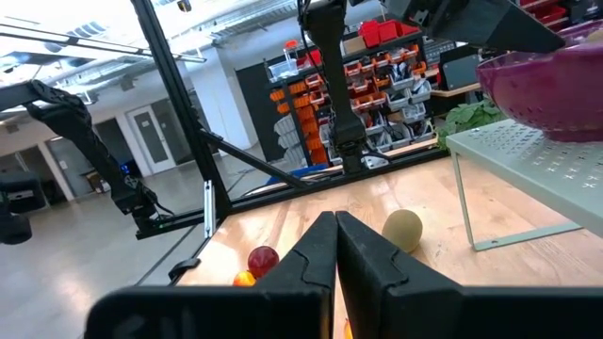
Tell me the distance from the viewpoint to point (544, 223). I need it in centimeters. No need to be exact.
About 38 cm
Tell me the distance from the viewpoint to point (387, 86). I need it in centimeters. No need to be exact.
About 228 cm
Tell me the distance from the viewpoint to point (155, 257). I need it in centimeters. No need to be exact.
About 287 cm
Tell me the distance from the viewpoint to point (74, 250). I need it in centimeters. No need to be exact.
About 377 cm
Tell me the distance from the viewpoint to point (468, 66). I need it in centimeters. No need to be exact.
About 215 cm
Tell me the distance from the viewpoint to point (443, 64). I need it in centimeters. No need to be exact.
About 217 cm
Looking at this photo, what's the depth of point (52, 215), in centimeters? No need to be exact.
About 499 cm
